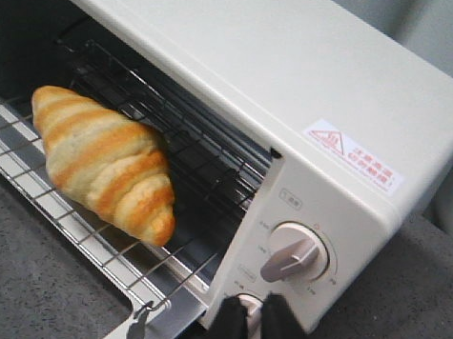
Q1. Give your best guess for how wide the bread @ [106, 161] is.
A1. ~2.6 inches

